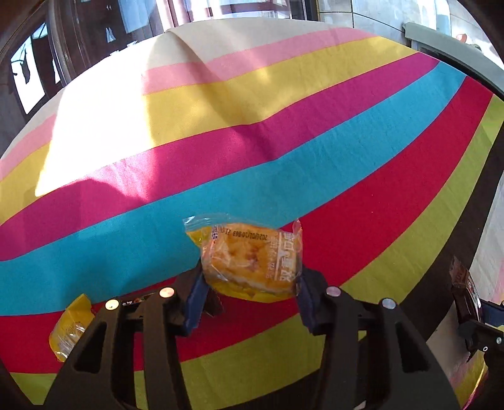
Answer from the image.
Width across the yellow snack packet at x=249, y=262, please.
5.1 centimeters
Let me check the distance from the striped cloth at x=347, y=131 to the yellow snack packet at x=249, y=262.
16.8 centimeters
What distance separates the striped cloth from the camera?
17.4 centimeters
